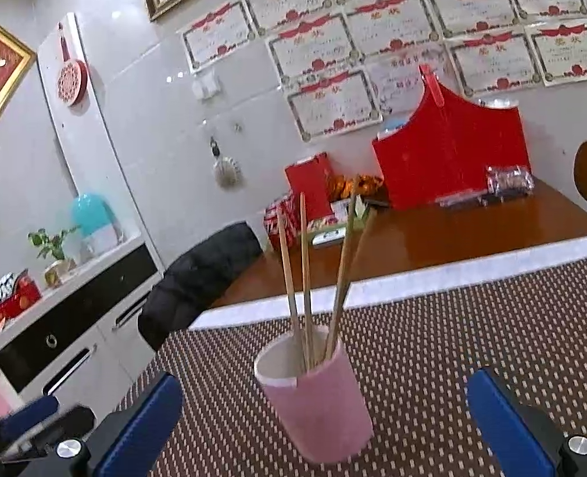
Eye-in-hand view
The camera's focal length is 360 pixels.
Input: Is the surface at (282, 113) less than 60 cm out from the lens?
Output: no
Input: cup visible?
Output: yes
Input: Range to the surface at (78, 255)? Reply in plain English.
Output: From the viewpoint of this photo, the surface at (78, 255) is 138.2 cm away.
